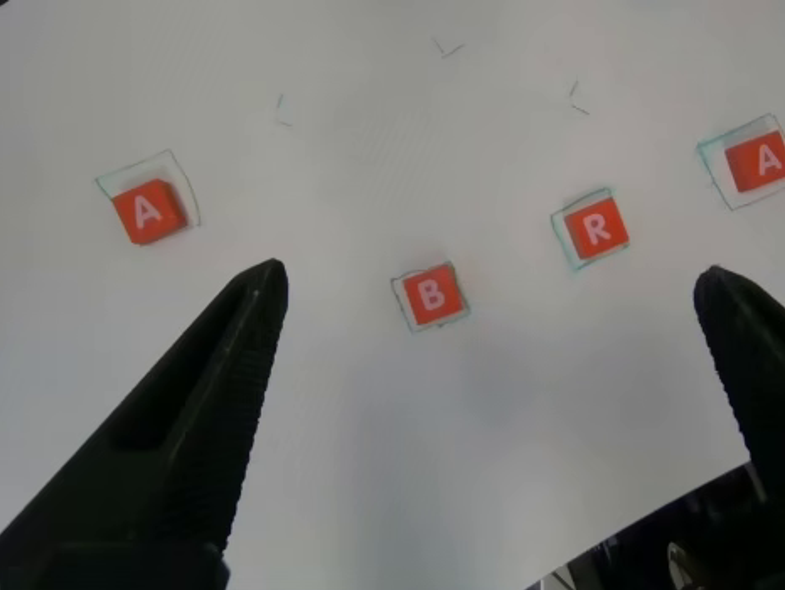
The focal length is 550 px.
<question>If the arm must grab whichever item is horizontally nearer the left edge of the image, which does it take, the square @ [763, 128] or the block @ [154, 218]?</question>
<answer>the block</answer>
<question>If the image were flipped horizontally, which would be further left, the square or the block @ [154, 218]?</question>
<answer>the square</answer>
